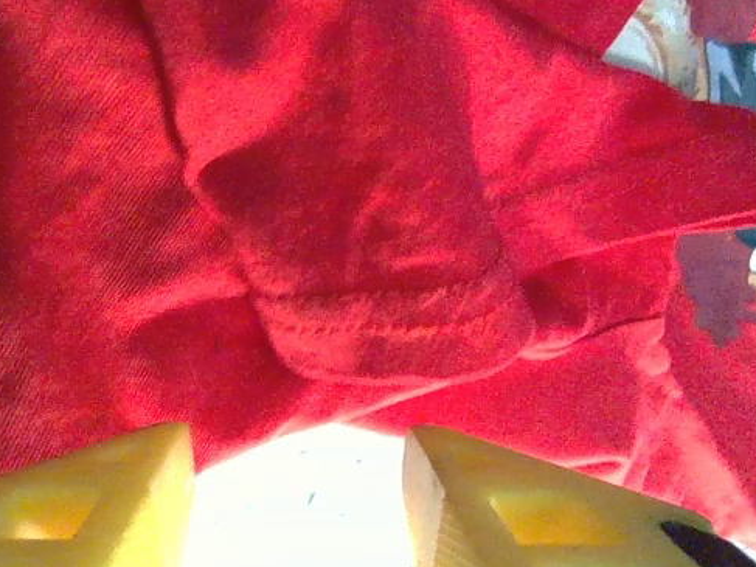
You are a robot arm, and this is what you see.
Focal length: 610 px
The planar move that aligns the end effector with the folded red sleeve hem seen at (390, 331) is 19 mm right and 0 mm up.
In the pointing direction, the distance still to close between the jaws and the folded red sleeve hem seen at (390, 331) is 33 mm.
